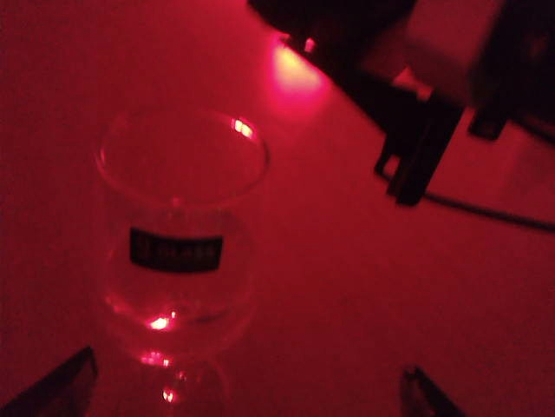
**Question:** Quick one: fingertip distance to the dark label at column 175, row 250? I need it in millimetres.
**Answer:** about 46 millimetres

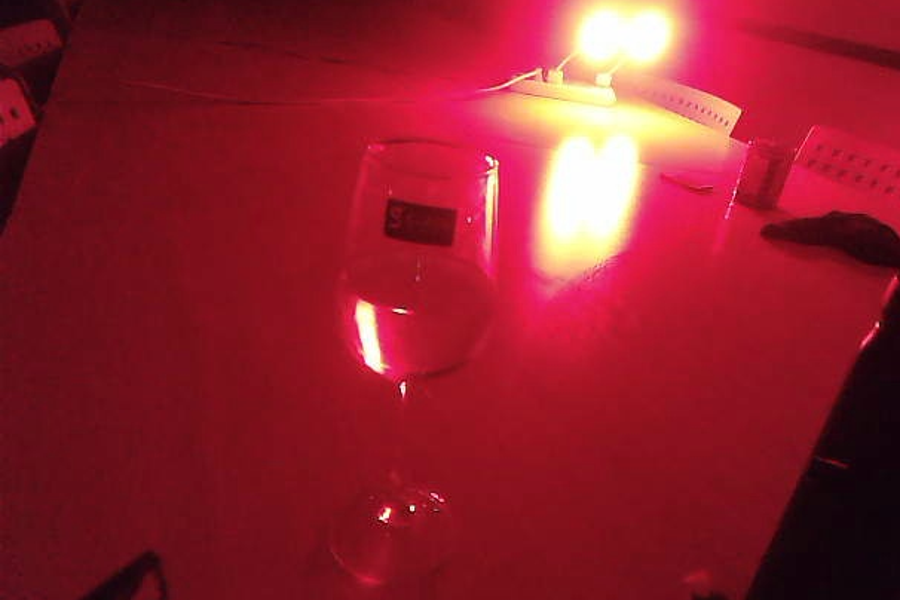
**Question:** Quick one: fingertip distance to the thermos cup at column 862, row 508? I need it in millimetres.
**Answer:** about 264 millimetres

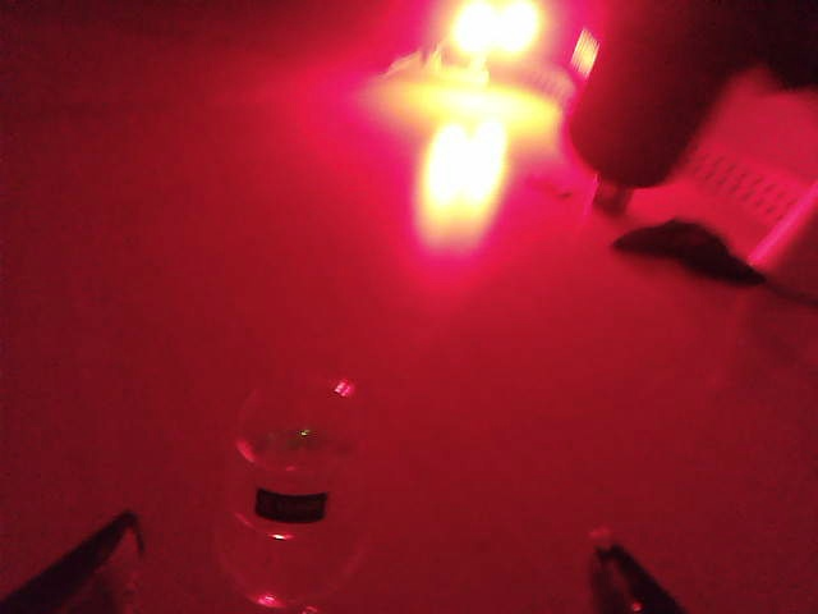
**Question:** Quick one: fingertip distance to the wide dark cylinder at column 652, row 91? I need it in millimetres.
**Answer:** about 210 millimetres

